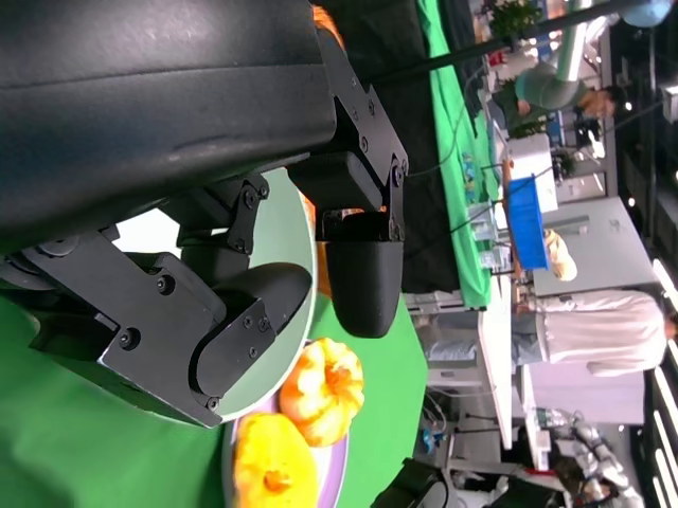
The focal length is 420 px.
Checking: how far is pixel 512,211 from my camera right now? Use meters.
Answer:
approx. 1.18 m
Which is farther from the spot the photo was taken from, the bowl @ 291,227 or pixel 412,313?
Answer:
pixel 412,313
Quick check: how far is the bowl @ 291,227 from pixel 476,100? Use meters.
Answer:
approx. 1.15 m
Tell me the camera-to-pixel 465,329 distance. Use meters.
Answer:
approx. 1.46 m
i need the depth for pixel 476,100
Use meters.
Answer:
approx. 1.31 m
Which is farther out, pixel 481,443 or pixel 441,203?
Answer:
pixel 481,443
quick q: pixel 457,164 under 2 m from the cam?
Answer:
yep
